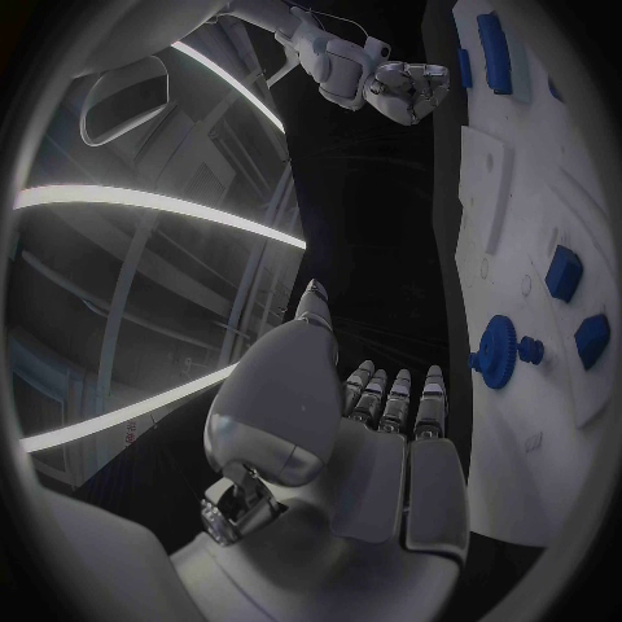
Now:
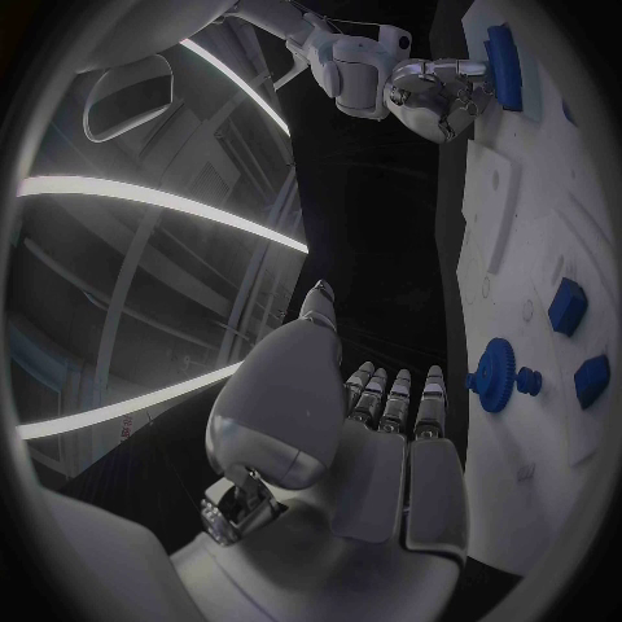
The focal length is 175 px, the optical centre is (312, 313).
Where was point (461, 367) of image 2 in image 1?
[463, 351]
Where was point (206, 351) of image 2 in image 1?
[207, 352]
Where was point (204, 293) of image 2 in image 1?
[203, 294]
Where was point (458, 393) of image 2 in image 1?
[461, 373]
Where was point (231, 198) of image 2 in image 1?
[227, 198]
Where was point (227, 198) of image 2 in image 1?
[223, 198]
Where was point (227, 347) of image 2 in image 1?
[228, 347]
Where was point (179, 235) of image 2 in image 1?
[176, 237]
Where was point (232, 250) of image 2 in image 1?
[230, 250]
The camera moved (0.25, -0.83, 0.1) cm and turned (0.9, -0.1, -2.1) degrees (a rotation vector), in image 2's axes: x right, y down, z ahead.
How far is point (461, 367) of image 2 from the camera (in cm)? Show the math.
In image 1: (463, 351)
Lens distortion: too large to triangulate
Estimated depth ≈ 21.6 cm
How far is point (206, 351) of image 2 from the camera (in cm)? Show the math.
In image 1: (207, 352)
Lens distortion: too large to triangulate
Estimated depth ≈ 205.0 cm
